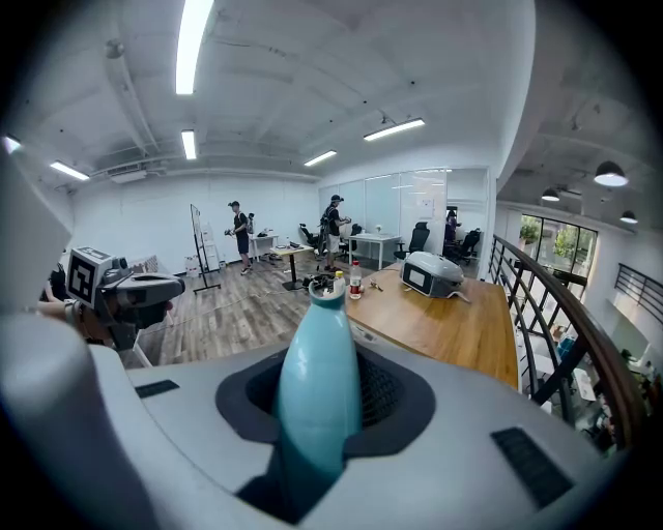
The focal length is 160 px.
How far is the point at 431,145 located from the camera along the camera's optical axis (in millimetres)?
2711

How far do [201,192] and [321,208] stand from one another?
13.780 feet

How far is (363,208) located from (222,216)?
14.348 feet

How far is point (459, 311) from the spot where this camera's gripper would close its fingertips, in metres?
0.951

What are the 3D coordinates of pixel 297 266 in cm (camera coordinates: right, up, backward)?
(-90.3, -8.0, -425.3)

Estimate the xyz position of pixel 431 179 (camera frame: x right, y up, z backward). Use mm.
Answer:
(2347, 1962, -3032)

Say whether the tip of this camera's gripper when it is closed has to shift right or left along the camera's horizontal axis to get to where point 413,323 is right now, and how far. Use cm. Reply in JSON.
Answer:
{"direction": "right", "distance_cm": 40.3}

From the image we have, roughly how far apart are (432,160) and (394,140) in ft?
3.921

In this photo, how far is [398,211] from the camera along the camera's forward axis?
3793 mm

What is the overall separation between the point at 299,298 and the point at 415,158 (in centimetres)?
407.4

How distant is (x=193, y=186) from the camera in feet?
11.424

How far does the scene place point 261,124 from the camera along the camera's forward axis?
3.098 meters

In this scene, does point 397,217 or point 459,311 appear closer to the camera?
point 459,311

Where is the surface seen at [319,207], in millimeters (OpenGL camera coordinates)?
(-447, 2268, -6112)

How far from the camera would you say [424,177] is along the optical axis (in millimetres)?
3138

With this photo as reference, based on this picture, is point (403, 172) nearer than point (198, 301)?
No

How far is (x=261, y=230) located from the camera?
5057 mm

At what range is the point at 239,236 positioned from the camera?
11.455 ft

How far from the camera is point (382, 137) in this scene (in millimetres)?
3476

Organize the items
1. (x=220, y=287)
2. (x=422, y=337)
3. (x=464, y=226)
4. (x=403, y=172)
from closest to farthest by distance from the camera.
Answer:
(x=422, y=337) < (x=220, y=287) < (x=403, y=172) < (x=464, y=226)

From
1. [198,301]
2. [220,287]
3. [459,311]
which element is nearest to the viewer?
[459,311]

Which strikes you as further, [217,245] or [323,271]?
[217,245]

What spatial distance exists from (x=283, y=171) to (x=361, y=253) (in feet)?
12.615

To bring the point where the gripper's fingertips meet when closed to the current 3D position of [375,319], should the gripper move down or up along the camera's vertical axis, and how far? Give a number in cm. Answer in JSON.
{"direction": "down", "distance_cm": 22.2}

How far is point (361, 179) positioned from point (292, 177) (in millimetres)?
2598

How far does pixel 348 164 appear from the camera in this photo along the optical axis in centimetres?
463.3

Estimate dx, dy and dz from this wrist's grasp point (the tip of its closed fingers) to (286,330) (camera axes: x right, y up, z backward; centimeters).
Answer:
(-52.6, -75.8, -166.6)
